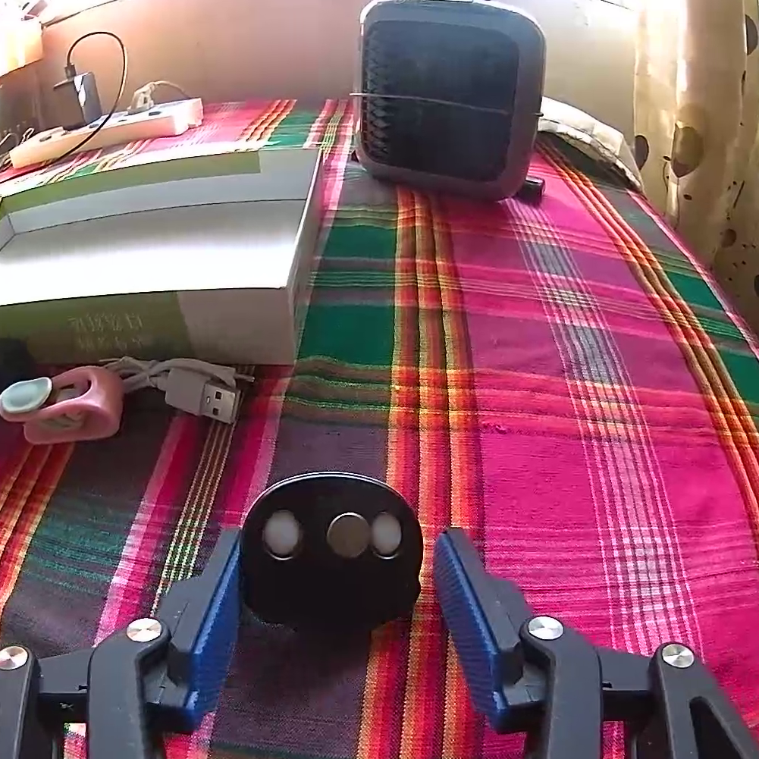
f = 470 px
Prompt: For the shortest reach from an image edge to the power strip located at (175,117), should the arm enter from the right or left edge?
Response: Left

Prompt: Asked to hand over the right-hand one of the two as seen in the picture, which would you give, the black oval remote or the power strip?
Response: The black oval remote

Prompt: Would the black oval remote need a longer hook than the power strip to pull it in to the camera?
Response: No

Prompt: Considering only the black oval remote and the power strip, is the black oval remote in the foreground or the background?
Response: The foreground

